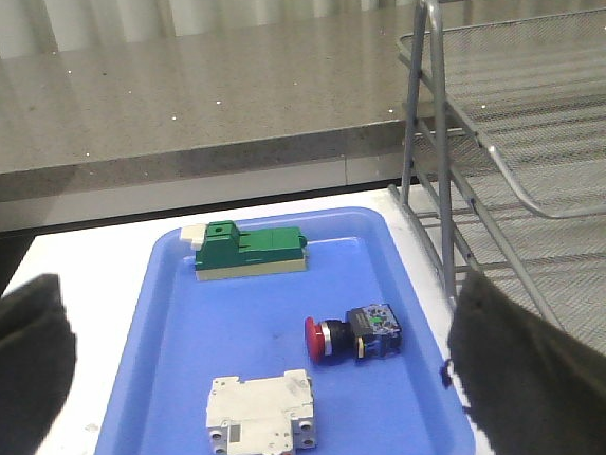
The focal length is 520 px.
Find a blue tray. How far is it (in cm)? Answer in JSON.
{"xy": [388, 417], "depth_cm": 39.0}
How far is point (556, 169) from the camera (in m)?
0.39
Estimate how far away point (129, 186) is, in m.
0.67
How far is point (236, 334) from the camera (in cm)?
48.4
